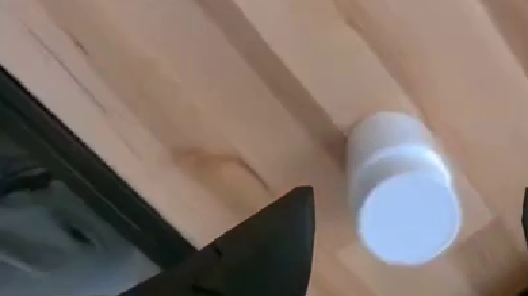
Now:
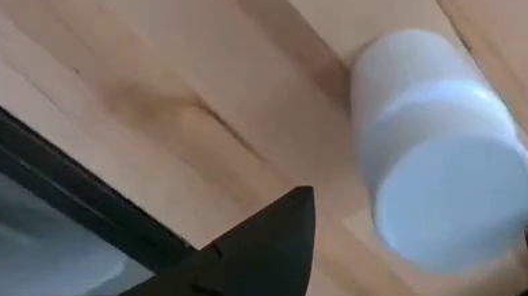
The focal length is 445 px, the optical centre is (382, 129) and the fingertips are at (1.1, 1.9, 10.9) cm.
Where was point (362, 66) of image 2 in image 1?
[355, 134]
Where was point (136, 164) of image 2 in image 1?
[185, 202]
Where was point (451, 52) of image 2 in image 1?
[416, 126]
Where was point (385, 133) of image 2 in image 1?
[368, 173]
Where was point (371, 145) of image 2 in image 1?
[359, 183]
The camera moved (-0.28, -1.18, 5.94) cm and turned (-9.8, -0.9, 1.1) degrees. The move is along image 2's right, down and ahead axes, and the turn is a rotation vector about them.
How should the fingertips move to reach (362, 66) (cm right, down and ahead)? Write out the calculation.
In image 1: (355, 134)
Lens distortion: small
With the camera's turn undone = (355, 134) rotated by (9.8, 0.9, -1.1) degrees = (361, 58)
Parallax in y = 58 − 66 = -8 px, too small to triangulate
Depth by eye ≈ 13.2 cm
Right of the camera = (x − centre x) × depth ÷ focal length = (362 − 382) × 13.2 ÷ 445 = -0.6 cm
Down from the camera = (y − centre y) × depth ÷ focal length = (66 − 129) × 13.2 ÷ 445 = -1.9 cm
From the fingertips = (right, down, depth) − fingertips = (-0.6, -1.9, 13.2) − (1.1, 1.9, 10.9) = (-1.7, -3.8, 2.3) cm
Would closing now pinch that exact spot? no
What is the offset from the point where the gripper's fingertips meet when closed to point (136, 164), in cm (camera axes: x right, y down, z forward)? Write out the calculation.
In image 1: (185, 202)
Lens distortion: small
With the camera's turn undone = (185, 202) rotated by (9.8, 0.9, -1.1) degrees = (197, 129)
Parallax in x = 197 − 136 = 61 px
Pixels from centre = 197 − 382 = -185 px
Depth = (focal length × move right − pixels from centre × move ahead) ÷ parallax = (445 × (-0.28) − (-185) × 5.94) ÷ 61 = (-124.6 − (-1098.9)) ÷ 61 = 974.3 ÷ 61 = 16.0 cm
Right of the camera = (x − centre x) × depth ÷ focal length = (136 − 382) × 16.0 ÷ 445 = -8.8 cm
Down from the camera = (y − centre y) × depth ÷ focal length = (164 − 129) × 16.0 ÷ 445 = 1.3 cm
From the fingertips = (right, down, depth) − fingertips = (-8.8, 1.3, 16.0) − (1.1, 1.9, 10.9) = (-9.9, -0.6, 5.1) cm
Would closing now pinch that exact spot? no
